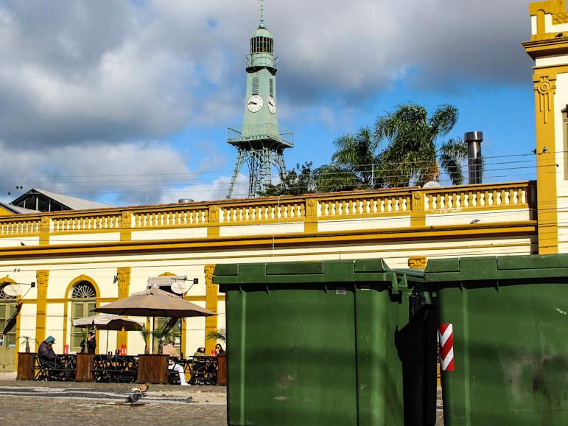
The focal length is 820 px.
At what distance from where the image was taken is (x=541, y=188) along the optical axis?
65.9ft

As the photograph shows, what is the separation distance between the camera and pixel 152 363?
1856cm

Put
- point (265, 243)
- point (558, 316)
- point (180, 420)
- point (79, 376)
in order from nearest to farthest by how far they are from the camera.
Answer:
point (558, 316) → point (180, 420) → point (79, 376) → point (265, 243)

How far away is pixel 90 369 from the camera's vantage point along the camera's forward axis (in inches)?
756

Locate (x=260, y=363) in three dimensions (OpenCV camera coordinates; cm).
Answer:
(-18, 118, 643)

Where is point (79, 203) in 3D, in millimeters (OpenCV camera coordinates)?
(-12034, -584, 48295)

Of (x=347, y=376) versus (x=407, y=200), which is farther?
(x=407, y=200)

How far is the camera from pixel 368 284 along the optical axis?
19.9ft

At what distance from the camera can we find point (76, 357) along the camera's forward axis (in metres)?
20.0

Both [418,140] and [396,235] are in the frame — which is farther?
[418,140]

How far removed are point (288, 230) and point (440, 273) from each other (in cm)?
1705

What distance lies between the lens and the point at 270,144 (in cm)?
6680

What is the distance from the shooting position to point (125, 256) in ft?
80.9

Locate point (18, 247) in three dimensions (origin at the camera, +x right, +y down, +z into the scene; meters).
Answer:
(-8.44, 1.09, 26.13)

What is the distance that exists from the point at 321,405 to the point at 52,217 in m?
21.6

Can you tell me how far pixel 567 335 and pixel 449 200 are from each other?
1584 cm

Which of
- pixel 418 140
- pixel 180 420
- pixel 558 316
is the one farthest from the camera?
pixel 418 140

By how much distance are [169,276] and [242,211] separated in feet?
9.29

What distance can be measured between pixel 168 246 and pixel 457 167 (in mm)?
11868

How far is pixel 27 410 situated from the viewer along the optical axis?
1097 centimetres

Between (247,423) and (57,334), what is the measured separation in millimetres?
20136

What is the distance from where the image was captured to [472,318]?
5.81 m
